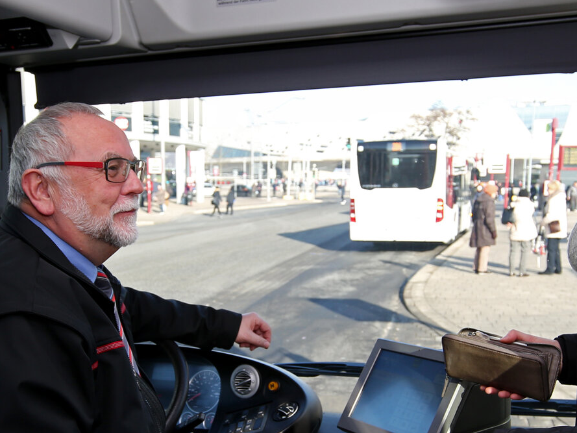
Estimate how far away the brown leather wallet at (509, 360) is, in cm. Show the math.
Endpoints: (442, 344), (561, 367)
True size ≈ 23.7 cm
Size in pixels = sqrt((561 - 442)^2 + (367 - 344)^2) = 121 px
Focal length ≈ 740 px
Depth = focal length * true size / size in pixels = 740 * 23.7 / 121 = 144.9 cm
